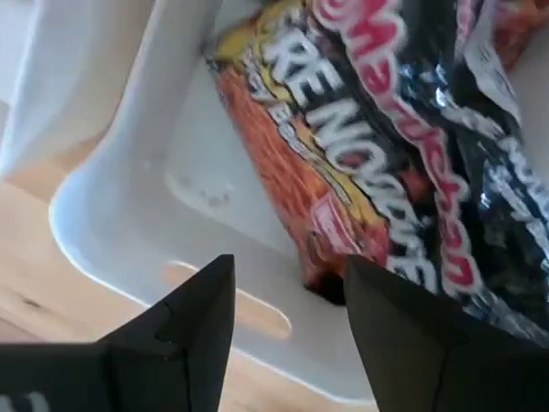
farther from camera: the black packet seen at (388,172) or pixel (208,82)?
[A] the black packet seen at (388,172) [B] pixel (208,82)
B

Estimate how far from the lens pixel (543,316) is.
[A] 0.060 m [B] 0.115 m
B

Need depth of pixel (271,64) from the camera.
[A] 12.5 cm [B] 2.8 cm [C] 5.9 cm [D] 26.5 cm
A

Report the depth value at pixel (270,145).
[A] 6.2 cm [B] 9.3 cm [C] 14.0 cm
C

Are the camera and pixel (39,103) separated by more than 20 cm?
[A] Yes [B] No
B

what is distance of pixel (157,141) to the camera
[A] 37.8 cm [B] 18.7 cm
B

